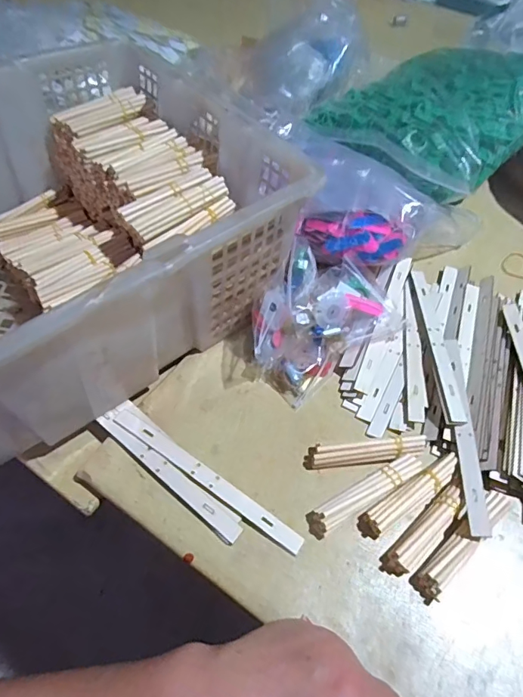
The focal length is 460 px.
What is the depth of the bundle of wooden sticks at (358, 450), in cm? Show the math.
Edge pixels: (303, 459), (427, 445)
Physical size ≈ 11.2 cm
Apparent size = √((427 - 303)² + (459 - 445)²) = 125 px
Distance from the camera = focal length · physical size / apparent size = 460 · 11.2 / 125 = 41.2 cm
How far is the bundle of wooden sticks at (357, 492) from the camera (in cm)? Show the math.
Edge pixels: (308, 532), (421, 460)
Physical size ≈ 11.4 cm
Apparent size = √((421 - 308)² + (532 - 460)²) = 134 px
Distance from the camera = focal length · physical size / apparent size = 460 · 11.4 / 134 = 39.1 cm
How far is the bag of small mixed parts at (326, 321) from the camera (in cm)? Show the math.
Edge pixels: (254, 361), (370, 275)
Physical size ≈ 14.8 cm
Apparent size = √((370 - 254)² + (361 - 275)²) = 144 px
Distance from the camera = focal length · physical size / apparent size = 460 · 14.8 / 144 = 47.3 cm
